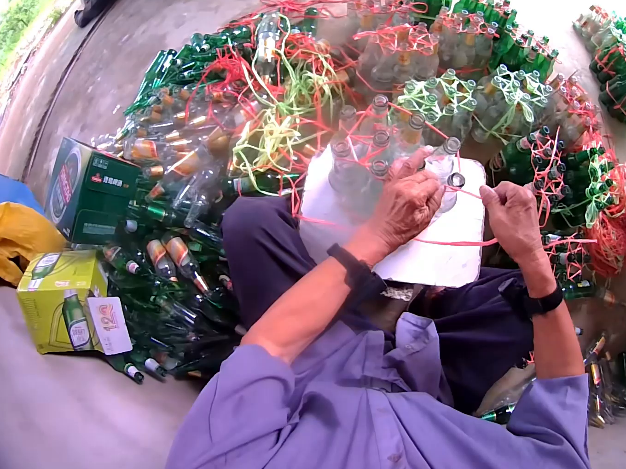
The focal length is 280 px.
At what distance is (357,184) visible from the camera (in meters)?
0.515

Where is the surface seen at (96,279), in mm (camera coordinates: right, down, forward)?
(-671, 143, 675)

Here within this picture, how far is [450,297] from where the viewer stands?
0.638m

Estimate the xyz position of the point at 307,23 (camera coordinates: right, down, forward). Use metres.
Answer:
(-0.057, -0.911, 0.983)

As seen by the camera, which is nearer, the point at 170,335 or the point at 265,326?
the point at 265,326

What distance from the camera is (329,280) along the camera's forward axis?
0.368 m

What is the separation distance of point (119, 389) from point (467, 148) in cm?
137.3

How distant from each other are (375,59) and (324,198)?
51.0 cm

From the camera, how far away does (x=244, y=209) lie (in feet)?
1.418

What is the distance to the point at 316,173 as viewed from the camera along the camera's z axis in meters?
0.694

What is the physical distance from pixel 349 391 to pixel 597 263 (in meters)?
1.078

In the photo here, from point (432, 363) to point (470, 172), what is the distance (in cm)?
45.3

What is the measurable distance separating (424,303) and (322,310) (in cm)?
49.8

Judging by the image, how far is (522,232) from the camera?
27.6 centimetres

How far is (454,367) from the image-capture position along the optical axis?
41.1 centimetres

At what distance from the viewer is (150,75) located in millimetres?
1111

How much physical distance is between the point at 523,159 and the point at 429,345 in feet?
2.015

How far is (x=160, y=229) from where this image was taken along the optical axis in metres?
0.859

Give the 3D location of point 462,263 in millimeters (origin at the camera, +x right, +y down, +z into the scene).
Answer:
(354, 74, 610)
